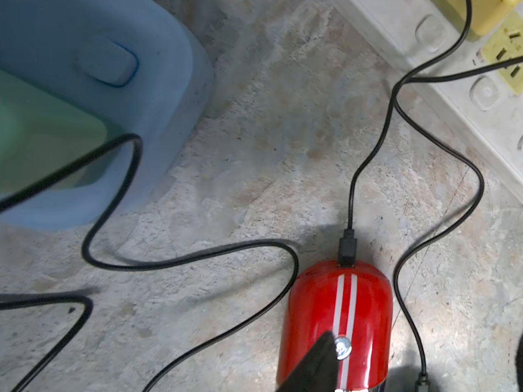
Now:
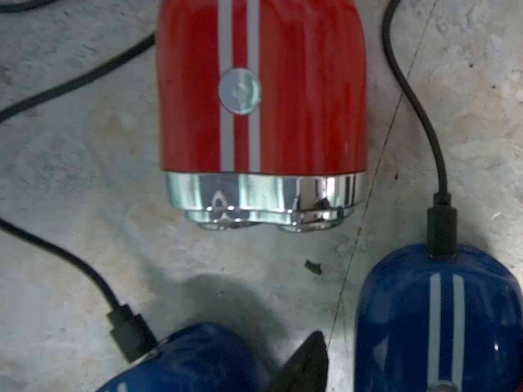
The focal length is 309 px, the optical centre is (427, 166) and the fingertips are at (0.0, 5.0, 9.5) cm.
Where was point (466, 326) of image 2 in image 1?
out of view
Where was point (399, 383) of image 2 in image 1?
out of view
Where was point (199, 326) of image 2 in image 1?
out of view
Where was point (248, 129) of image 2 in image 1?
[342, 366]
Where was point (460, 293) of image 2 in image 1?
out of view
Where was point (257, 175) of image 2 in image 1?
[346, 391]
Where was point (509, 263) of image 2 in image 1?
out of view
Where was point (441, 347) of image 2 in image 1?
out of view
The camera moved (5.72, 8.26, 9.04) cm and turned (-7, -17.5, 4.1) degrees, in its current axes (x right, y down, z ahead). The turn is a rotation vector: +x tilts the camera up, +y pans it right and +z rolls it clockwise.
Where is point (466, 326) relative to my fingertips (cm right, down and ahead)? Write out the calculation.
In image 1: out of view, so can't triangulate
Estimated depth ≈ 8.5 cm
Right of the camera ≈ 1.1 cm
Down from the camera ≈ 4.1 cm
Offset = (right, down, depth) - fingertips = (1.1, 4.1, 8.5) - (0.0, 5.0, 9.5) = (1.1, -0.9, -1.0) cm
Is that point where the fingertips would close? maybe
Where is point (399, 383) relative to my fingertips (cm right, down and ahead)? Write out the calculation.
In image 1: out of view, so can't triangulate
Estimated depth ≈ 8.4 cm
Right of the camera ≈ -0.8 cm
Down from the camera ≈ 5.6 cm
Offset = (right, down, depth) - fingertips = (-0.8, 5.6, 8.4) - (0.0, 5.0, 9.5) = (-0.8, 0.6, -1.1) cm
Is that point where the fingertips would close? yes
